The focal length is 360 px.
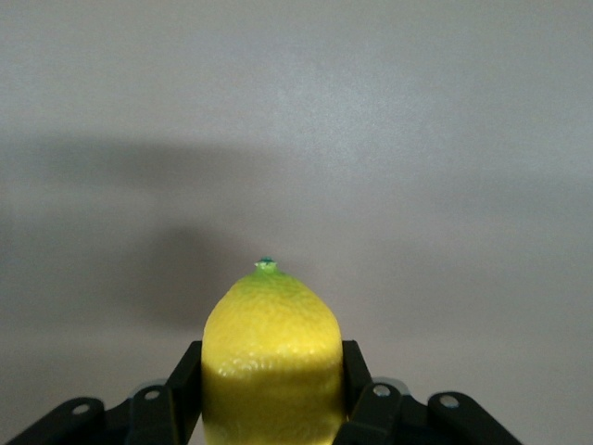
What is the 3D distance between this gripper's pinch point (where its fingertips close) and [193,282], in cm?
13.2

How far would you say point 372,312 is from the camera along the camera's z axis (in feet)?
0.97

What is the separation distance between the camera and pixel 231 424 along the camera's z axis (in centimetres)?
11.5

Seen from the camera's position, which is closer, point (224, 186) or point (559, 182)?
point (224, 186)

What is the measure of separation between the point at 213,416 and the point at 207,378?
0.040 ft

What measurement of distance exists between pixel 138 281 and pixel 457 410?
0.778 ft

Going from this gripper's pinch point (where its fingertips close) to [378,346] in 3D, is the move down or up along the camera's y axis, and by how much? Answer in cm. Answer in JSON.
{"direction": "down", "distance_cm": 4.4}

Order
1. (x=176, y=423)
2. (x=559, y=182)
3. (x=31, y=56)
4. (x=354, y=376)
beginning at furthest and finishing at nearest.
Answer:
(x=559, y=182) → (x=31, y=56) → (x=354, y=376) → (x=176, y=423)

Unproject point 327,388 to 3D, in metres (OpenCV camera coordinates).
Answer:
(0.010, 0.055, 0.120)

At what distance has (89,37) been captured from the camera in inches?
9.15

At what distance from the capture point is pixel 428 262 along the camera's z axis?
294mm

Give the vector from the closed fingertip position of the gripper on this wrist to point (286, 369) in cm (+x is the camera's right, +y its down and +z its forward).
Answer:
(0.7, -1.4, -5.0)

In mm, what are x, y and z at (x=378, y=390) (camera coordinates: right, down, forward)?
(25, 53, 112)

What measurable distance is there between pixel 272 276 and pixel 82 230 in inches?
7.41

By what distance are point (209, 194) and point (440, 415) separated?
208mm

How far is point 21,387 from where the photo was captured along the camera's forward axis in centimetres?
27.6

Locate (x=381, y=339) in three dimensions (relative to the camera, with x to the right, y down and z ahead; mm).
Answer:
(70, 98, 303)

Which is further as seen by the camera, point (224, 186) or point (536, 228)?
point (536, 228)

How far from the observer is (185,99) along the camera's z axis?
247mm

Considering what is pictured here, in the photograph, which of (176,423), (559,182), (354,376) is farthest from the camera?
(559,182)

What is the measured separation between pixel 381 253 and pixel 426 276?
0.05 m

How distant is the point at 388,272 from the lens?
0.956ft

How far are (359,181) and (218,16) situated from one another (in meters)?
0.15

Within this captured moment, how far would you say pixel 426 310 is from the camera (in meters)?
0.30

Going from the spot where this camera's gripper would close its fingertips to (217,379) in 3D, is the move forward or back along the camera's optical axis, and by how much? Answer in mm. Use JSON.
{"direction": "back", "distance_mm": 44}

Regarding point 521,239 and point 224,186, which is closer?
point 224,186

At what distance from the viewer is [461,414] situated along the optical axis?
0.324 ft
